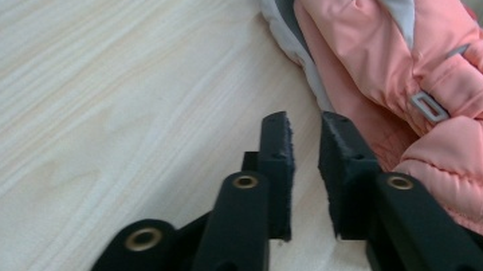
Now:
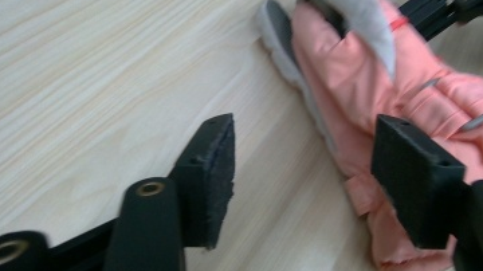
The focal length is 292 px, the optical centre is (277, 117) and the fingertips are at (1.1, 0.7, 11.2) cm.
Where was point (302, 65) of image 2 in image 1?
[305, 31]
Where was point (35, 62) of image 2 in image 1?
[10, 37]
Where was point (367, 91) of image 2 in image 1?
[381, 59]
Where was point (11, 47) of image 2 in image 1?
out of view
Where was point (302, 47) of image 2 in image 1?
[306, 9]
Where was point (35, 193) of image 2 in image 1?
[11, 178]
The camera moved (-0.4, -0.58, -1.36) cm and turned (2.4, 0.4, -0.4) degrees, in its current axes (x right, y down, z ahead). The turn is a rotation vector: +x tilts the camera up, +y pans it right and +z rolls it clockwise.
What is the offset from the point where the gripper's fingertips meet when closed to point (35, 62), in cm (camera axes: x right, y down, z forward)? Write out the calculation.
In image 1: (10, 37)
Lens distortion: small
Corrected for the turn = (10, 37) rotated by (-2.4, -0.4, 0.4) degrees = (10, 48)
Shift in x = 10 − 35 = -25 px
Pixels from centre = 10 − 277 = -267 px
Depth = (focal length × move right − pixels from centre × move ahead) / shift = (292 × (-0.4) − (-267) × (-1.36)) / (-25) = (-116.8 − 363.12) / (-25) = -479.92 / (-25) = 19.2 cm
Right of the camera ≈ -16.2 cm
Down from the camera ≈ -3.7 cm
Offset = (right, down, depth) − fingertips = (-16.2, -3.7, 19.2) − (1.1, 0.7, 11.2) = (-17.3, -4.4, 8.0) cm
Would the fingertips close on that exact spot? no
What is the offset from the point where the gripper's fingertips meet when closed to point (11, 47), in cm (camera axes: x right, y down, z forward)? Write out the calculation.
In image 1: out of view, so can't triangulate
Estimated depth ≈ 19.5 cm
Right of the camera ≈ -18.0 cm
Down from the camera ≈ -4.7 cm
Offset = (right, down, depth) − fingertips = (-18.0, -4.7, 19.5) − (1.1, 0.7, 11.2) = (-19.1, -5.4, 8.3) cm
Would the fingertips close on that exact spot? no
